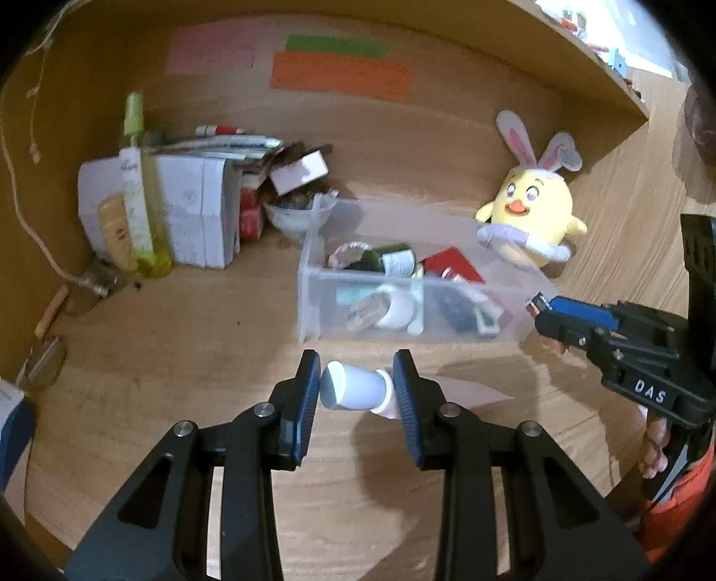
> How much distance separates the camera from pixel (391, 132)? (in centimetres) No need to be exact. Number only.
38
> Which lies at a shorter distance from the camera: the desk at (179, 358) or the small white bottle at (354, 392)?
small white bottle
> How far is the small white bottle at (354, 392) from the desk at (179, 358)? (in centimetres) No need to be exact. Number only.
18
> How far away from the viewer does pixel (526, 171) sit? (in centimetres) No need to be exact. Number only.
36
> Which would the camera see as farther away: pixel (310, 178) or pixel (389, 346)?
pixel (310, 178)
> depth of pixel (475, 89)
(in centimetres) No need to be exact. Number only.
34
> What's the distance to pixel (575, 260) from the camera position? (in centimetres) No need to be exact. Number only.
37
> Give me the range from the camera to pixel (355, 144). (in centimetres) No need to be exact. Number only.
38
